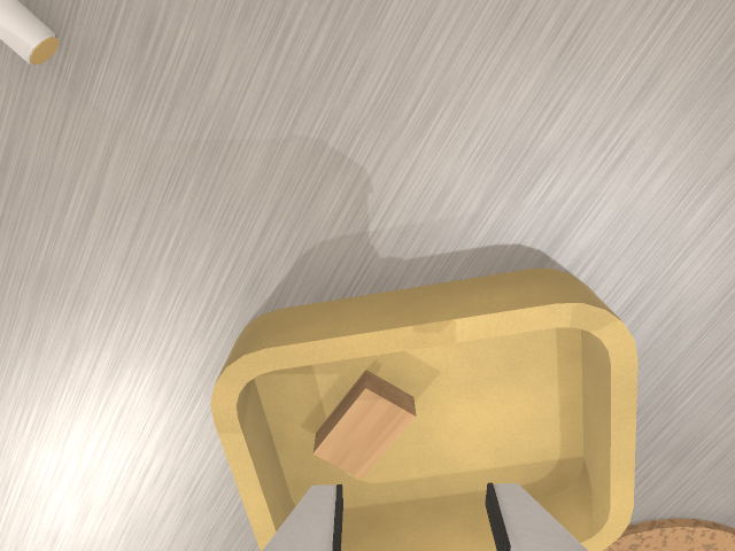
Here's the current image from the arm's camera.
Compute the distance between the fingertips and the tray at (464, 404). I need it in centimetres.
About 6.0 centimetres
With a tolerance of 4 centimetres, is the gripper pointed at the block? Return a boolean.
True
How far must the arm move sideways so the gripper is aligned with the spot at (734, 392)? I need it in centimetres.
Right: 11.9 centimetres
